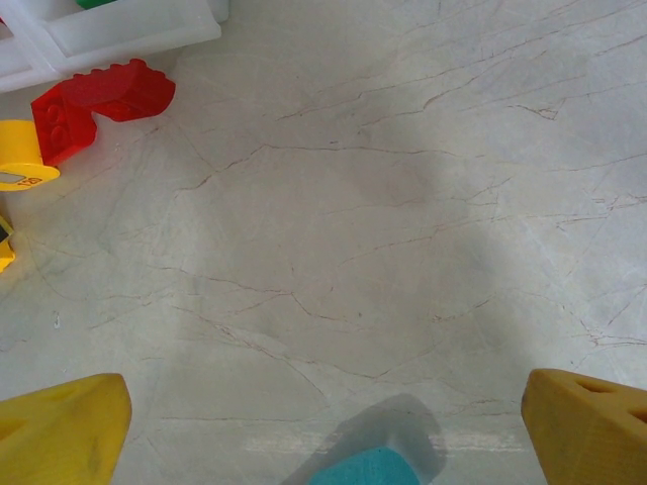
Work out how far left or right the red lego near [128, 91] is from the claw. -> Approximately 11 cm to the left.
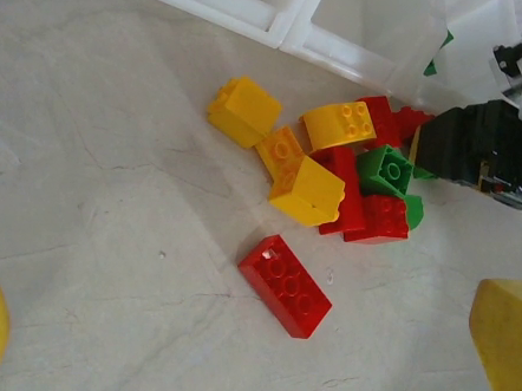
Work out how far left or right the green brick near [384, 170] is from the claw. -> Approximately 12 cm to the right.
